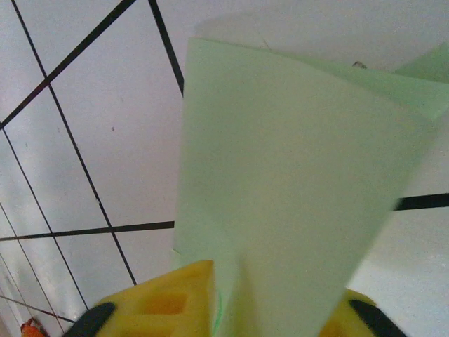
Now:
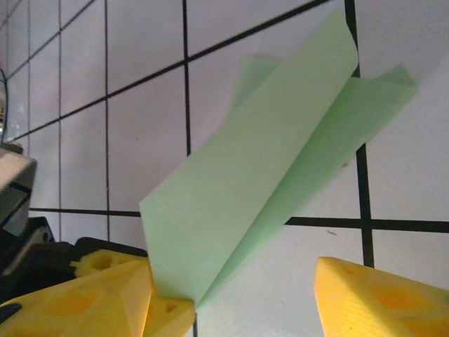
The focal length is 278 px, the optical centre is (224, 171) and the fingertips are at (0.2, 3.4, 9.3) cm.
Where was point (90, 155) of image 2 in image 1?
[60, 163]
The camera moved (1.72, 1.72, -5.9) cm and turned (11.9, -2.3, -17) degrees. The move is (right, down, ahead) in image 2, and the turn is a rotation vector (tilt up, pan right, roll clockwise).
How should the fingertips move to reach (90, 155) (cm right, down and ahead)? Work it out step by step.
Same point in image 1: (60, 163)
Lens distortion: small
With the camera's turn undone = (60, 163) rotated by (-11.9, 2.3, 17) degrees = (76, 175)
Disparity in y = 175 − 155 = 20 px
Pixels from centre = 175 − 171 = 4 px
Depth = (focal length × move down − pixels from centre × move ahead) / disparity = (278 × 1.72 − 4 × (-5.9)) / 20 = (478.16 − (-23.6)) / 20 = 501.76 / 20 = 25.1 cm
Right of the camera = (x − centre x) × depth / focal length = (90 − 224) × 25.1 / 278 = -12.1 cm
Down from the camera = (y − centre y) × depth / focal length = (155 − 171) × 25.1 / 278 = -1.4 cm
From the fingertips = (right, down, depth) − fingertips = (-12.1, -1.4, 25.1) − (0.2, 3.4, 9.3) = (-12.3, -4.8, 15.8) cm
Is that point where the fingertips would close? no
